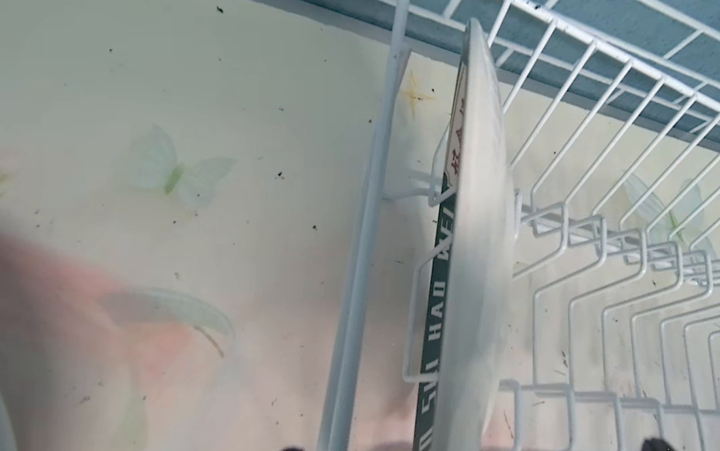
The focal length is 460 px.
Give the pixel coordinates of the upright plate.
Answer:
(475, 272)

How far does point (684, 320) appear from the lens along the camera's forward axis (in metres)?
0.320

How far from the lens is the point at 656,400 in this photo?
11.25 inches

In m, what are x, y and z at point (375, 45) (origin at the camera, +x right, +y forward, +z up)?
(0.014, 0.319, 0.116)

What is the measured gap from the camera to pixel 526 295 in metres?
0.288

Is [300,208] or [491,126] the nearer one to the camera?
[491,126]

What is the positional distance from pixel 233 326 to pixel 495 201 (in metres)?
0.174

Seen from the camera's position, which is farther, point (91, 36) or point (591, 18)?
point (591, 18)

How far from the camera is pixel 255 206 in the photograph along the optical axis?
262 millimetres

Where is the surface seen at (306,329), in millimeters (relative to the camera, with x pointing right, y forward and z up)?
(-24, 248, -49)

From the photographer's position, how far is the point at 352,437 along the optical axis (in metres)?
0.237

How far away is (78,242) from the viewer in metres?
0.235

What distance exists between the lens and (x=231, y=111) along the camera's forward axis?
0.276 metres

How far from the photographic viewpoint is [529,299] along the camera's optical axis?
0.288 m

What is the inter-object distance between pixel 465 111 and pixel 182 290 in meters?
0.179

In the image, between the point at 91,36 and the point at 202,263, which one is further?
the point at 91,36

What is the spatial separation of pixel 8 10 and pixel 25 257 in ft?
0.383

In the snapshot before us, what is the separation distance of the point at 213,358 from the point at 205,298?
0.085 ft
